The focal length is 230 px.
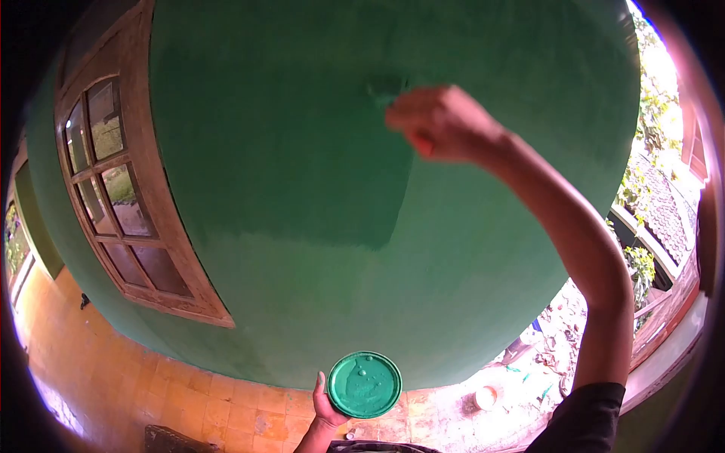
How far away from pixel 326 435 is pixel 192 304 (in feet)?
2.190

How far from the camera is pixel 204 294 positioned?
625mm

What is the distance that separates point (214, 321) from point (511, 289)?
3.501 feet

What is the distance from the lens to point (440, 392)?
1257 mm

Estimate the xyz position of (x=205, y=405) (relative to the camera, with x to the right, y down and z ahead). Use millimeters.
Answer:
(-1020, 1104, 964)

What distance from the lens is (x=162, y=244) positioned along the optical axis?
0.506m

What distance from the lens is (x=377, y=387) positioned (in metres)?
0.469

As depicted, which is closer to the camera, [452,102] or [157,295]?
[452,102]

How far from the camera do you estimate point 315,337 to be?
0.770 m

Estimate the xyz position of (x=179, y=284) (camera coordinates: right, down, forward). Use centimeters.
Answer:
(-66.9, 17.4, 65.4)

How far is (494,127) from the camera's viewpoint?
0.662 ft

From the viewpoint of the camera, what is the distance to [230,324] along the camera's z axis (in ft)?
2.400

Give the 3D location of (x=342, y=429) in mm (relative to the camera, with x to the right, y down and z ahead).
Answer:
(-109, 1169, 1056)

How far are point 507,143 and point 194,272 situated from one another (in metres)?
0.778

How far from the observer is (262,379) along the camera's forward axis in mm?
1198

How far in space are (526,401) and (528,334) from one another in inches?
22.65

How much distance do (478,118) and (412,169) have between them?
20.1 cm

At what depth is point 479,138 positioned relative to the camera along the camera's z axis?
204 mm

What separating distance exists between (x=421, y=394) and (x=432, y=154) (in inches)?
62.21
